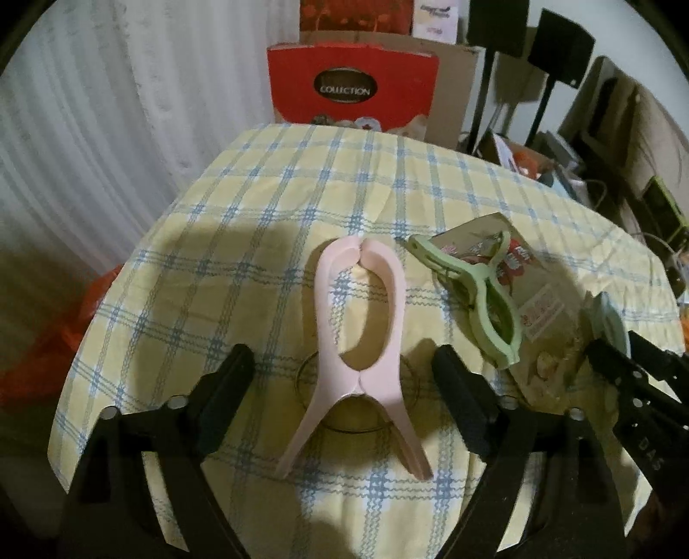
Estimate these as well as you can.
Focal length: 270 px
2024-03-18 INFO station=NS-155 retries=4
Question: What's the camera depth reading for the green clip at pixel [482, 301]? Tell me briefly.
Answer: The depth is 11.6 centimetres.

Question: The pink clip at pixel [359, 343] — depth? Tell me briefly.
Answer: That's 12.0 centimetres.

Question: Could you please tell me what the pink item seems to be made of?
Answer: Plastic, it seems.

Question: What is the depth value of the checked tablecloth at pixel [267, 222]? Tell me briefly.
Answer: Roughly 16.3 centimetres.

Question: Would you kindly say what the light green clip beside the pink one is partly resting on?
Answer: The light green clip is partly resting on a flat printed packet.

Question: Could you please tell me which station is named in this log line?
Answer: The station named in the log line is NS-155.

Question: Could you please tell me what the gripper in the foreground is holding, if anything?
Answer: The gripper in the foreground does not appear to be holding anything; its jaws are open.

